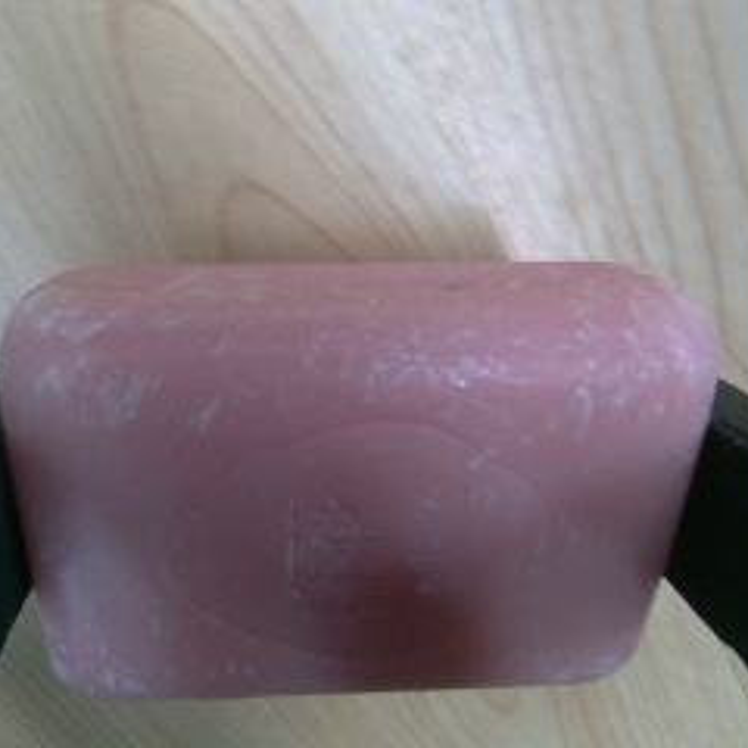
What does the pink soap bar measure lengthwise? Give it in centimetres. 6.9 cm
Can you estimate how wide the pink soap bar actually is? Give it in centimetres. 4.8 cm
